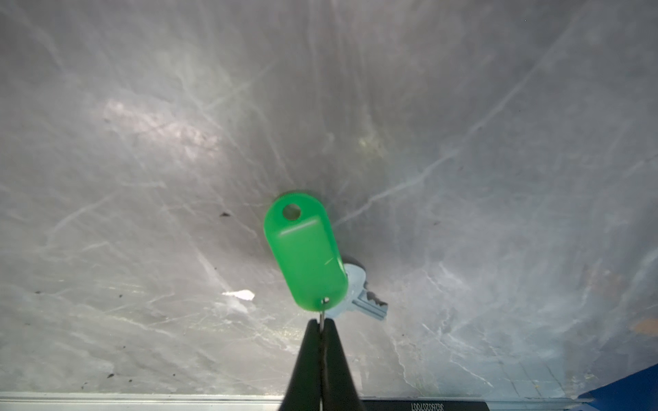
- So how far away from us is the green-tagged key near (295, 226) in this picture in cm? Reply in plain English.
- Relative to the camera, the green-tagged key near (295, 226) sits at a depth of 7.6 centimeters.
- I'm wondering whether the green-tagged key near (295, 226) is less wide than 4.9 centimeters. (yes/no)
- Yes.
